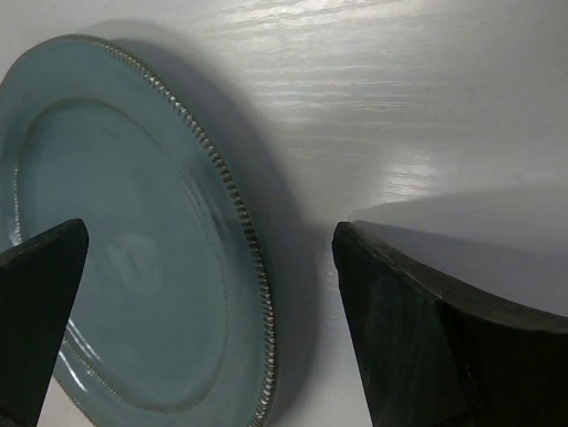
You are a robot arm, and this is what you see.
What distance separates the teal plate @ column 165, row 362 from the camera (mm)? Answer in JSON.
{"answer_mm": 217}

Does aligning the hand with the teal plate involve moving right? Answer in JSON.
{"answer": false}

